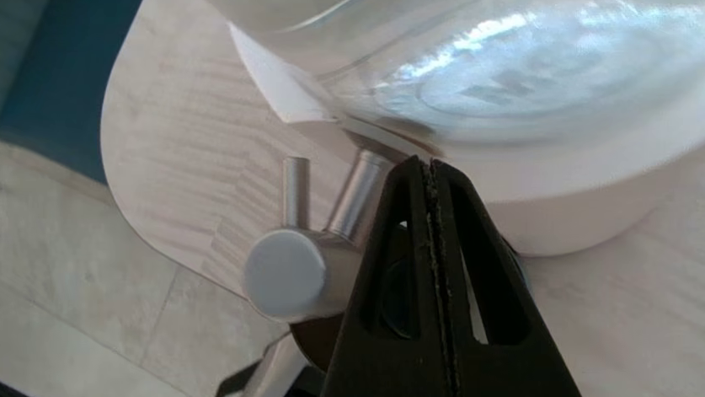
Question: Find the distance between point <605, 371> and the camera. Spell it out.
Answer: thirty-four centimetres

Question: What is the depth value of point <53, 297>? Spell it out.
Answer: one hundred fifty-two centimetres

Question: When you look at this picture and think about how far things are from the camera, which would you say is nearer, point <15, 72> or point <184, 174>?
Answer: point <184, 174>

Question: In this picture, how far from the camera is point <254, 208>? Spell it out.
Answer: forty-five centimetres

Question: Point <135, 384> — depth? Spell it out.
Answer: one hundred thirty-seven centimetres

